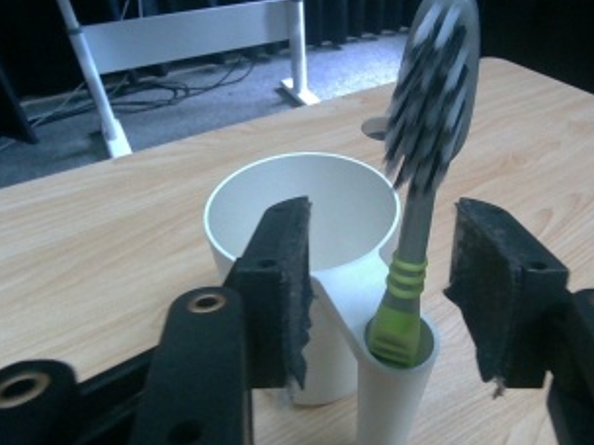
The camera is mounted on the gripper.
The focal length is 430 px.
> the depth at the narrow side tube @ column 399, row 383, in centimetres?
Close to 12.2 cm.
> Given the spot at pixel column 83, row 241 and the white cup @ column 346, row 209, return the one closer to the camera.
The white cup @ column 346, row 209 is in front.
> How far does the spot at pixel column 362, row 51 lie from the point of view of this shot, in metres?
2.273 m.
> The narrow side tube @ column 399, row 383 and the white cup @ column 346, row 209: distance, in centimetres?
Roughly 9.3 cm in a straight line.
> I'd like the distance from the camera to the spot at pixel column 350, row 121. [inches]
I'd say 16.3 in.
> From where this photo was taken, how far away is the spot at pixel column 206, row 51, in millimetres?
Close to 1596 mm.
